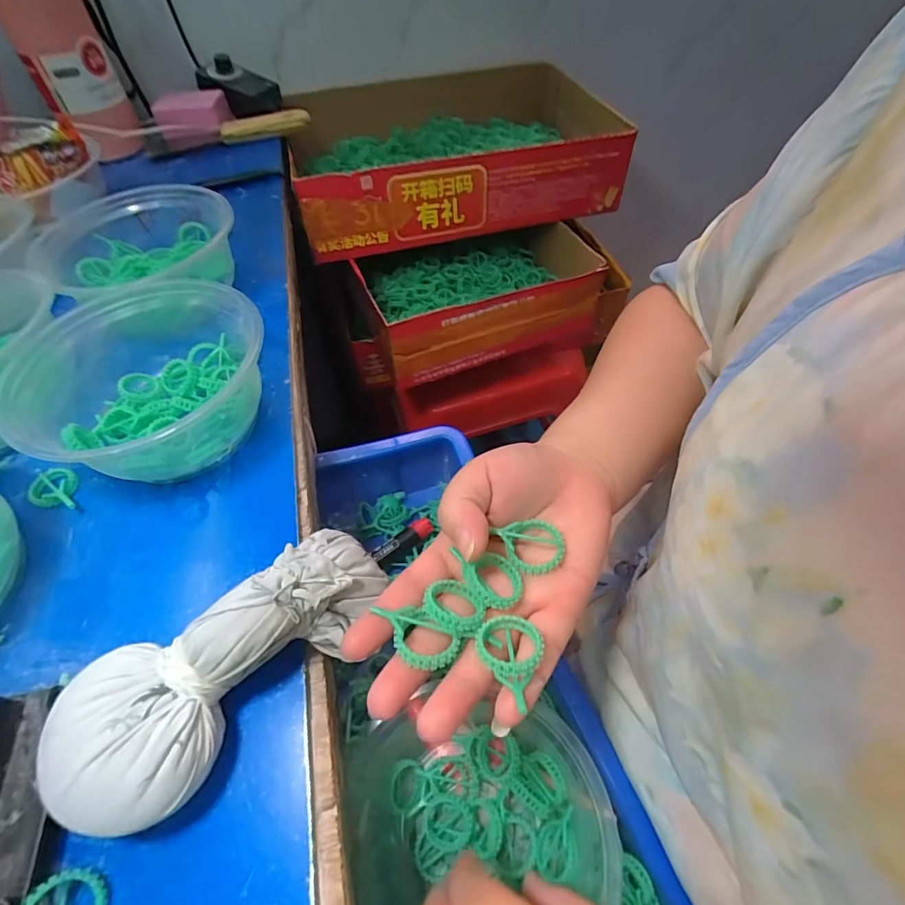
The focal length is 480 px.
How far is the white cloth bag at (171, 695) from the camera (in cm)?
20.4
